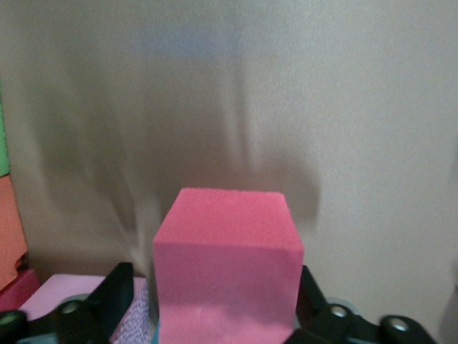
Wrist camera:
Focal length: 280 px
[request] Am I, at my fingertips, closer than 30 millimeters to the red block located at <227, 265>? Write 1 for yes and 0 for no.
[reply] 0
